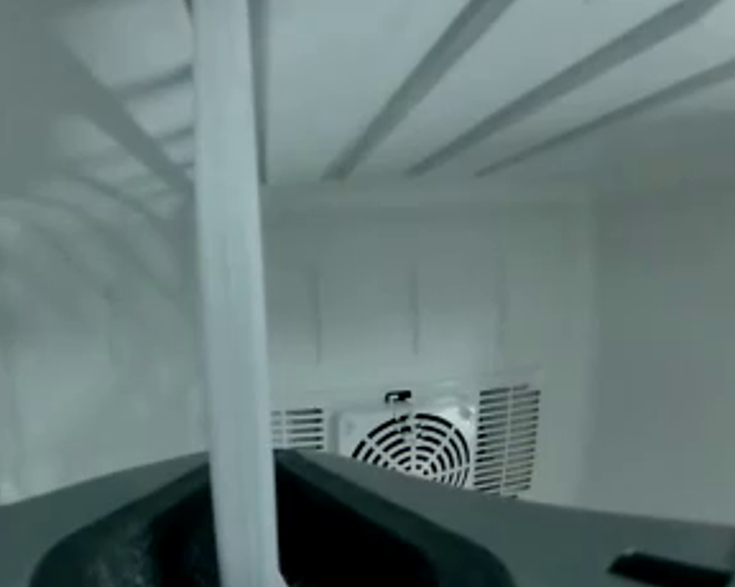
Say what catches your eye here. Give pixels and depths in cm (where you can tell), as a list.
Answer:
- fan vent (422,442): 23.7 cm
- shelf (228,389)

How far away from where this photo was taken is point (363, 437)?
0.23 metres

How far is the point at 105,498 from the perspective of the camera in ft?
0.21

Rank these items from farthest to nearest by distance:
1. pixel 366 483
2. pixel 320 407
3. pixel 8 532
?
pixel 320 407, pixel 366 483, pixel 8 532

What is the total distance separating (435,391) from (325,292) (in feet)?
0.30

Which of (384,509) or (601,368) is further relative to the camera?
(601,368)

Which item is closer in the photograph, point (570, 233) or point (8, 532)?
point (8, 532)

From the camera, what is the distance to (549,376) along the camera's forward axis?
0.26 metres

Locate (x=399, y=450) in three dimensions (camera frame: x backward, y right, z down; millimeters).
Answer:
(-232, 22, 95)

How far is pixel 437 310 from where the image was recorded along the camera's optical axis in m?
0.24

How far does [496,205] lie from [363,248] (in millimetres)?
92

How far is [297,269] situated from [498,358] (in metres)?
0.14

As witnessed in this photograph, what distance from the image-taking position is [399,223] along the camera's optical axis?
0.23 metres

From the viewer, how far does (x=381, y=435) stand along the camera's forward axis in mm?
230

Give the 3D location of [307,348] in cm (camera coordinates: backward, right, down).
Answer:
(-21.9, -3.3, 3.2)

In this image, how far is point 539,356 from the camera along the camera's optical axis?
0.26 metres

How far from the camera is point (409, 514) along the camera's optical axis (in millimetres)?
74

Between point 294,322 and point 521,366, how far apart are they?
0.15 meters
